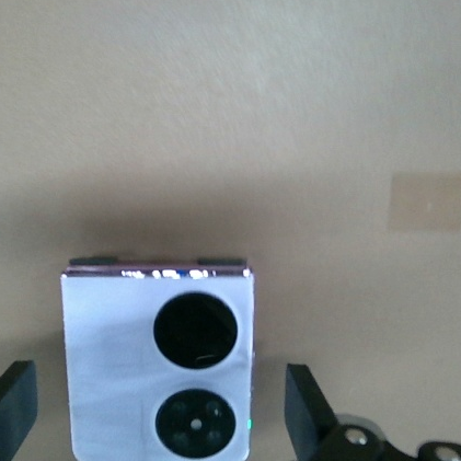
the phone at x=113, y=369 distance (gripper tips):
28 mm
